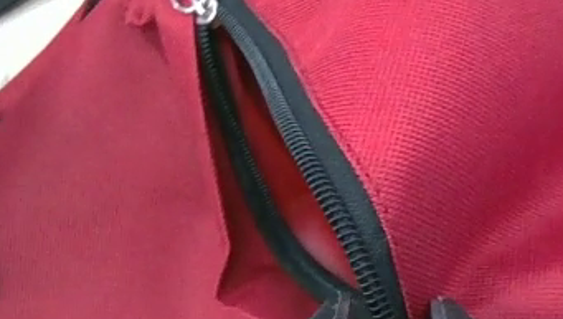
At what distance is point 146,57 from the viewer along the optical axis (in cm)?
26.6

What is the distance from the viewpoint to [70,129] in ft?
0.919

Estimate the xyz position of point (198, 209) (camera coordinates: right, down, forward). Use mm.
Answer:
(-28, 18, 267)

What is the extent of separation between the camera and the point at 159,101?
0.876ft

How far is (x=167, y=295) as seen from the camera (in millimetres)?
268

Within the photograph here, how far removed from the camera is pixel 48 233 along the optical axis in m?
0.280

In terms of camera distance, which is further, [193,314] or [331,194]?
[193,314]

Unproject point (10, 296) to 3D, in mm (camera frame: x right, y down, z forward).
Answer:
(-95, 49, 277)

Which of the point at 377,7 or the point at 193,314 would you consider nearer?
the point at 377,7

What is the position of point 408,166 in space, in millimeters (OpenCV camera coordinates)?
(27, 1, 148)

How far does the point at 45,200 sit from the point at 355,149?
0.168 metres

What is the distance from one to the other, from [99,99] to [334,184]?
151 millimetres

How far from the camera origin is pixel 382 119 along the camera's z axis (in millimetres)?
152

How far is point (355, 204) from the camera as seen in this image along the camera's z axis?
145 millimetres

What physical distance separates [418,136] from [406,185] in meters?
0.012

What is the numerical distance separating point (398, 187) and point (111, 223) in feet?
0.516

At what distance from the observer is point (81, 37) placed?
279 millimetres

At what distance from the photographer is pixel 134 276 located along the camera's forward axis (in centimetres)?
27.3

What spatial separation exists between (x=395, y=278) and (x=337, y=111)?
37 mm

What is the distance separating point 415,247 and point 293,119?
37 mm
